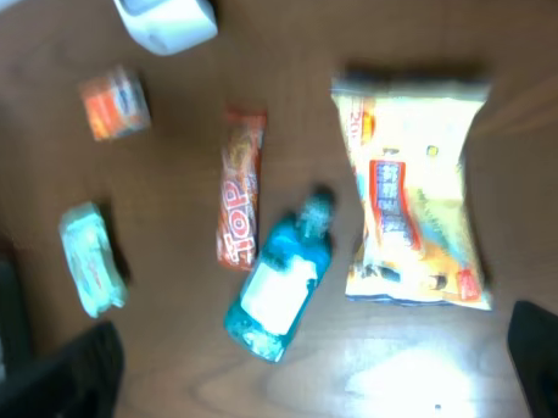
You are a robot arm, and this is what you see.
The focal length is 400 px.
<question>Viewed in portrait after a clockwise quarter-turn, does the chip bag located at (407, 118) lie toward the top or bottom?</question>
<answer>Bottom.</answer>
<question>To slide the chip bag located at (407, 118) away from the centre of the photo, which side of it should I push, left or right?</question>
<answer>Left.</answer>
